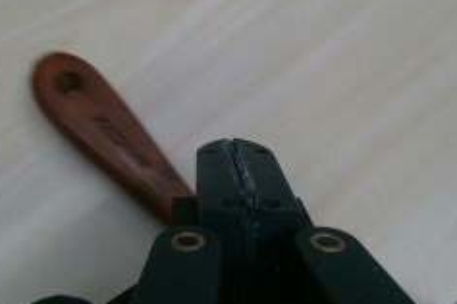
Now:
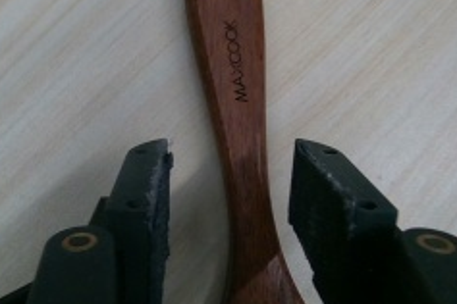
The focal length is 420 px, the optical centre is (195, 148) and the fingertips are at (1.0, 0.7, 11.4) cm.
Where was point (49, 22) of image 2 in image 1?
[223, 21]
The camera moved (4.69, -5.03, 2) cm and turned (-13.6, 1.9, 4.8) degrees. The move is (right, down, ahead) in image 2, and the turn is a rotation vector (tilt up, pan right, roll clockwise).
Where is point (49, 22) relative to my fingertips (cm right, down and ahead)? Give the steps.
Match in image 1: (223, 21)
Lens distortion: small
With the camera's turn undone = (223, 21) rotated by (13.6, -1.9, -4.8) degrees = (195, -100)
Parallax in x = 195 - 49 = 146 px
Pixels from centre = 195 - 195 = 0 px
Depth = (focal length * move right - pixels from centre * move ahead) / parallax = (420 * 4.69 - 0 * 2) / 146 = (1969.8 - 0) / 146 = 1969.8 / 146 = 13.5 cm
Right of the camera = (x - centre x) * depth / focal length = (49 - 195) * 13.5 / 420 = -4.7 cm
Down from the camera = (y - centre y) * depth / focal length = (22 - 148) * 13.5 / 420 = -4.0 cm
Offset = (right, down, depth) - fingertips = (-4.7, -4.0, 13.5) - (1.0, 0.7, 11.4) = (-5.7, -4.7, 2.1) cm
Between the fingers? no
